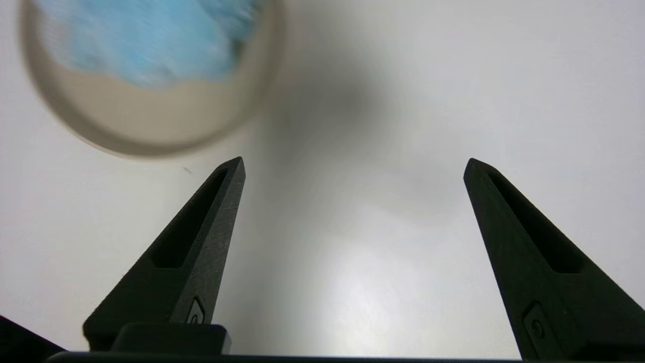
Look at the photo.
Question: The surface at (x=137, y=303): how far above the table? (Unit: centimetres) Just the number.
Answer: 22.4

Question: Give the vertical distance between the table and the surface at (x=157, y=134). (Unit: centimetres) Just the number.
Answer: 0.0

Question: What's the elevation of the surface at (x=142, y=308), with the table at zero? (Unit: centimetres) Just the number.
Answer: 22.5

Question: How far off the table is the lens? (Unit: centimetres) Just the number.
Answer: 29.5

